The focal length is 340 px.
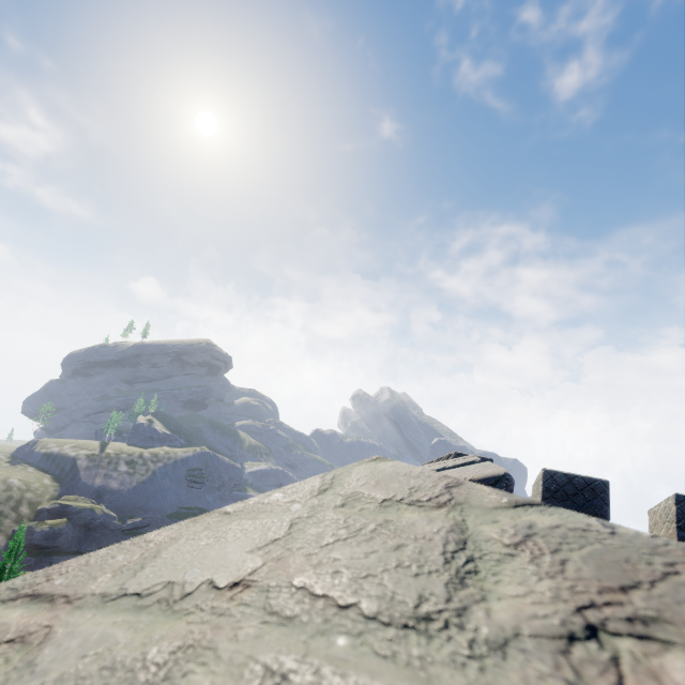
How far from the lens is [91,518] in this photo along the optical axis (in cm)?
7838

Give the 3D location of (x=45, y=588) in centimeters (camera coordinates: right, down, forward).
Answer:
(-42, 35, 48)

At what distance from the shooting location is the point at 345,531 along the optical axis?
0.48 m

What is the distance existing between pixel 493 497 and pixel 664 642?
264 millimetres

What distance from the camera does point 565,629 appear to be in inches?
10.3

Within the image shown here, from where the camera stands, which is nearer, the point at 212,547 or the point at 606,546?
the point at 606,546

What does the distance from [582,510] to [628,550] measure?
9754 millimetres

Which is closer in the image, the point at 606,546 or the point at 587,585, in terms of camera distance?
the point at 587,585

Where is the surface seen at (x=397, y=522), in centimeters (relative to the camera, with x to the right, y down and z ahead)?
(8, 25, 48)

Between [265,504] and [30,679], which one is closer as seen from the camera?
[30,679]

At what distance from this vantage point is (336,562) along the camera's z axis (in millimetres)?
410

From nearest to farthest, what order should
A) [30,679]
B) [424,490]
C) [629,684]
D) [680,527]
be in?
[629,684]
[30,679]
[424,490]
[680,527]

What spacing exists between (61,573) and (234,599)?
348 mm

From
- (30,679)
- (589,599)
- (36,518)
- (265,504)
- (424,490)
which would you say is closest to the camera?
(589,599)

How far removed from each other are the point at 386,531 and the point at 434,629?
0.18 meters

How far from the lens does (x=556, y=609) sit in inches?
11.1

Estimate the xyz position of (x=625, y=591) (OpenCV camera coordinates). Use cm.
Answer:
(24, 21, 29)

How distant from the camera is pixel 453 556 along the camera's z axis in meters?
0.38

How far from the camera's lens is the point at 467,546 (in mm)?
392

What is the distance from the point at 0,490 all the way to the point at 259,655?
112 metres

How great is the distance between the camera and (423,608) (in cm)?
31

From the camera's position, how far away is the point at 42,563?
69.3 meters

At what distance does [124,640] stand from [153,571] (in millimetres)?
138
